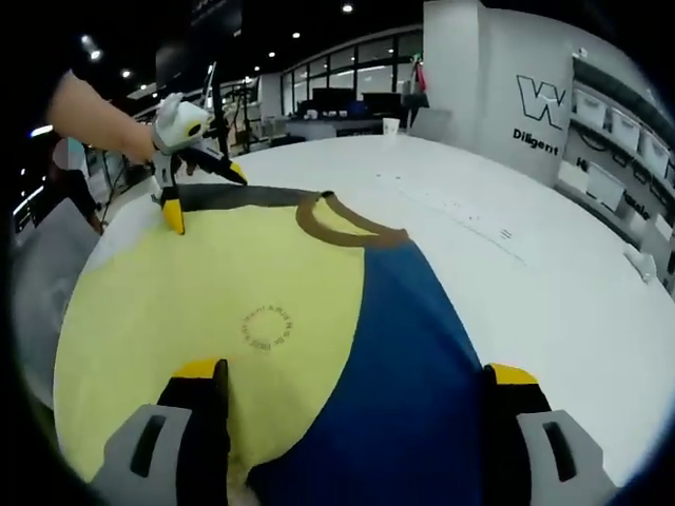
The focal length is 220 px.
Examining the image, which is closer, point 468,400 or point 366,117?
point 468,400

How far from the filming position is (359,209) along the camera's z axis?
10.09 inches

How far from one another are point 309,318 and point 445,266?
0.394 ft

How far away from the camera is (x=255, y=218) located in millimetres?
238

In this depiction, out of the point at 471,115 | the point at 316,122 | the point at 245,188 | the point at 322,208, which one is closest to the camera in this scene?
the point at 322,208

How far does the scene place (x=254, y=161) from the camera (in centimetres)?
48.8

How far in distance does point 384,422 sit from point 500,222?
27.8cm

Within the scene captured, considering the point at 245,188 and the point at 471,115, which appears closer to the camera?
the point at 245,188

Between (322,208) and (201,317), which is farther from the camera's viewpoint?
(322,208)

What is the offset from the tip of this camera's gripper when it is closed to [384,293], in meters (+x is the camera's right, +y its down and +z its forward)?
(0.012, -0.035, 0.022)

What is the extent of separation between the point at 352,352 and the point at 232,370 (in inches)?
2.76

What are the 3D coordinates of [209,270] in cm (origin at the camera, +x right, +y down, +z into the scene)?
(-12.4, 0.6, 16.9)

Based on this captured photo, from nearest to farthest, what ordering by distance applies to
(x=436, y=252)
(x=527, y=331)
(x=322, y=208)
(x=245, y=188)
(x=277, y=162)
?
(x=527, y=331), (x=436, y=252), (x=322, y=208), (x=245, y=188), (x=277, y=162)

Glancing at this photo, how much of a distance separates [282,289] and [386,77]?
13.825 feet

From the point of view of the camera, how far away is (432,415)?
0.087m

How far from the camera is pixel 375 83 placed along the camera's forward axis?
3.034 meters

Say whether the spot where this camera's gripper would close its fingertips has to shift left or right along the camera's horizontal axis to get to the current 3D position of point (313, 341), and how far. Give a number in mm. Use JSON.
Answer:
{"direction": "left", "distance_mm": 32}

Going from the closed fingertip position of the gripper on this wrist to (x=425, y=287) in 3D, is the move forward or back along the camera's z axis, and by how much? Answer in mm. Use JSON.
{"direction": "forward", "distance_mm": 28}

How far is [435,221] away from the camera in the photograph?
238mm

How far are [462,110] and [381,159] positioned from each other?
6.852 feet

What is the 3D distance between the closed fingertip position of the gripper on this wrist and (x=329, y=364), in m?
0.027

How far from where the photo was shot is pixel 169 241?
0.684ft

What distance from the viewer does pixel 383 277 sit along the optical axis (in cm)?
16.2

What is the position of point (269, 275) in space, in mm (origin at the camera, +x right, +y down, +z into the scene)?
(-62, 9, 164)

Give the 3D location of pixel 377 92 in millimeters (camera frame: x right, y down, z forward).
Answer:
(469, -2991, 3029)

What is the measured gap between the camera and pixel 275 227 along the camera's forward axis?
0.221 m
